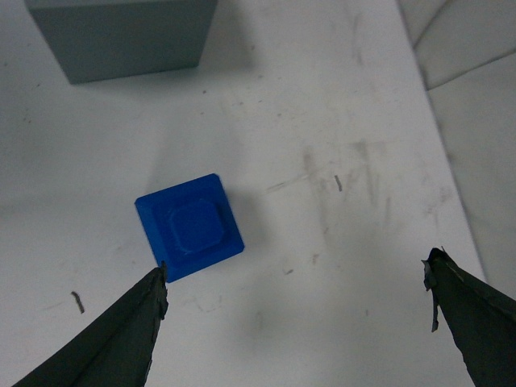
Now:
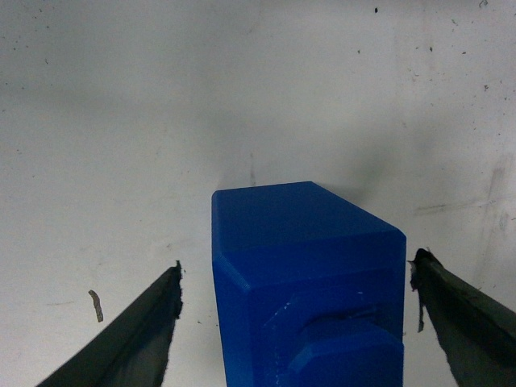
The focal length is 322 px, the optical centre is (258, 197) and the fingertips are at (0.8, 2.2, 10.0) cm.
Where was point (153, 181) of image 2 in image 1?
[101, 210]
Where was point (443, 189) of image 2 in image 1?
[278, 174]
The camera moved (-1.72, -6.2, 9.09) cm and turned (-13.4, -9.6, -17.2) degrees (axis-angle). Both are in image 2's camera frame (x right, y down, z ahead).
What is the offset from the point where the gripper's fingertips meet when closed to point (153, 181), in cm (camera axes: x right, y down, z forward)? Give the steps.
Match in image 1: (101, 210)
Lens distortion: small
With the camera's turn undone = (101, 210) rotated by (13.4, 9.6, 17.2) degrees = (173, 98)
Parallax in y = 98 − 181 = -83 px
Pixels from centre = 98 − 197 = -99 px
Depth = (focal length × move down − pixels from centre × move ahead) ÷ parallax = (322 × (-6.2) − (-99) × 9.09) ÷ (-83) = (-1996.4 − (-899.91)) ÷ (-83) = -1096.49 ÷ (-83) = 13.2 cm
Right of the camera = (x − centre x) × depth ÷ focal length = (153 − 258) × 13.2 ÷ 322 = -4.3 cm
Down from the camera = (y − centre y) × depth ÷ focal length = (181 − 197) × 13.2 ÷ 322 = -0.7 cm
Offset = (right, down, depth) − fingertips = (-4.3, -0.7, 13.2) − (0.8, 2.2, 10.0) = (-5.1, -2.9, 3.2) cm
If I closed now, would that point be between the fingertips? no
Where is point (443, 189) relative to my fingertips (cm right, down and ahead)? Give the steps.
Match in image 1: (278, 174)
Lens distortion: small
With the camera's turn undone = (278, 174) rotated by (13.4, 9.6, 17.2) degrees = (353, 111)
Parallax in x = 353 − 443 = -90 px
Pixels from centre = 353 − 258 = 95 px
Depth = (focal length × move right − pixels from centre × move ahead) ÷ parallax = (322 × (-1.72) − 95 × 9.09) ÷ (-90) = (-553.84 − 863.55) ÷ (-90) = -1417.39 ÷ (-90) = 15.7 cm
Right of the camera = (x − centre x) × depth ÷ focal length = (443 − 258) × 15.7 ÷ 322 = 9.0 cm
Down from the camera = (y − centre y) × depth ÷ focal length = (189 − 197) × 15.7 ÷ 322 = -0.4 cm
Offset = (right, down, depth) − fingertips = (9.0, -0.4, 15.7) − (0.8, 2.2, 10.0) = (8.2, -2.6, 5.7) cm
If I closed now, would that point be between the fingertips? no
